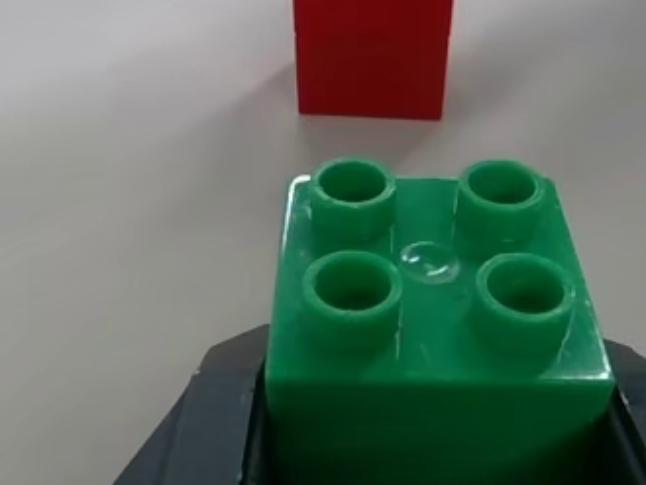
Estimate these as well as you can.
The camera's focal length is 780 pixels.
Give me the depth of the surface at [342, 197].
0.090m
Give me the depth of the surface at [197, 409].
0.071m
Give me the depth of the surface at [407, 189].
0.095m
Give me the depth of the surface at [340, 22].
0.169m
